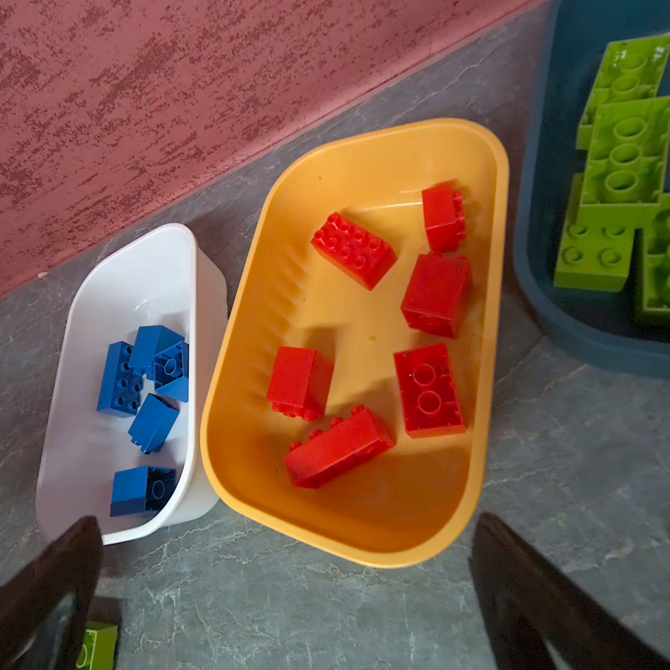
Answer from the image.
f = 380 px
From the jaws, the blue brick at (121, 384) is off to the left as seen in the photo.
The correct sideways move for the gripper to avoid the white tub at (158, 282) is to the right.
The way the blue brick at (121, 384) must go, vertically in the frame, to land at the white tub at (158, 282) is up.
